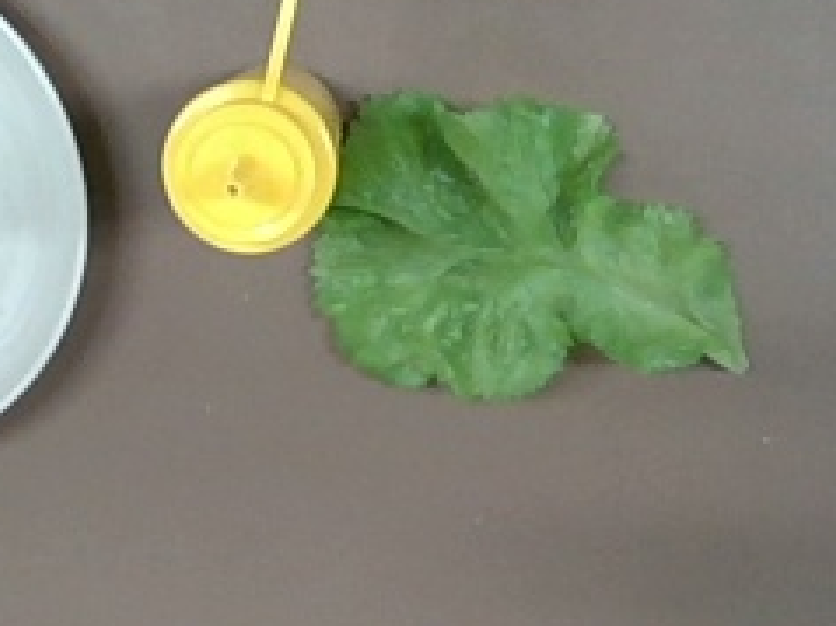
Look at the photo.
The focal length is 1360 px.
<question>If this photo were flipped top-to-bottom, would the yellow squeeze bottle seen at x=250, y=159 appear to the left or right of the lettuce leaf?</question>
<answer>left</answer>
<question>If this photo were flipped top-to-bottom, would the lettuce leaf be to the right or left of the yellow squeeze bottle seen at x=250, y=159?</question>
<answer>right</answer>
